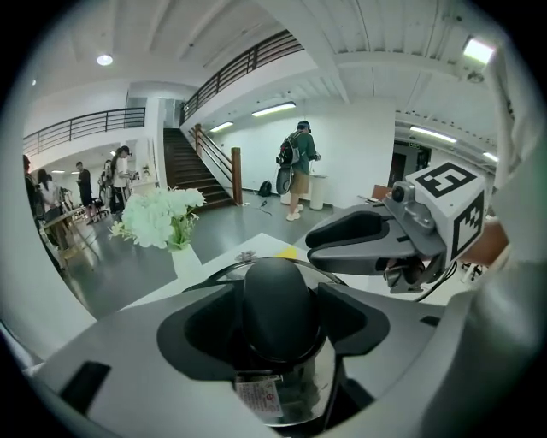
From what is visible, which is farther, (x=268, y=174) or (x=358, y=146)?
(x=268, y=174)

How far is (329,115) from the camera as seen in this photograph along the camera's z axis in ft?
7.54

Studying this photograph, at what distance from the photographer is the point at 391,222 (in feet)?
0.37

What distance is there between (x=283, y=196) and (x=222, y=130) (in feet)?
12.98

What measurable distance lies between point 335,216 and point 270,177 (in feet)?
12.42

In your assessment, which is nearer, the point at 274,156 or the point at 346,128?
the point at 346,128

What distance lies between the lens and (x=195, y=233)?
5.670 ft

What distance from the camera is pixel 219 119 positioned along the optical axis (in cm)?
335.9

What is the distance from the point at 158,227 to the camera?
0.539 ft

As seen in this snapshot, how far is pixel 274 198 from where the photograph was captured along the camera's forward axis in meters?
3.50

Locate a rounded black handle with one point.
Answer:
(279,304)

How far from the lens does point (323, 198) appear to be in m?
2.72

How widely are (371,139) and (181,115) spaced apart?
676.0 centimetres

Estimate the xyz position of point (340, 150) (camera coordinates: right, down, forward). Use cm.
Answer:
(141.9, -154.3, 244.2)

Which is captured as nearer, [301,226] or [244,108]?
[301,226]

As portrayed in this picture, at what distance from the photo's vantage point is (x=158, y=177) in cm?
158.3

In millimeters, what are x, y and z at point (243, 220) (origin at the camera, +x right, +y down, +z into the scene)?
(-562, -7, 2204)

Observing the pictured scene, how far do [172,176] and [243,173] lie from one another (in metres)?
2.81
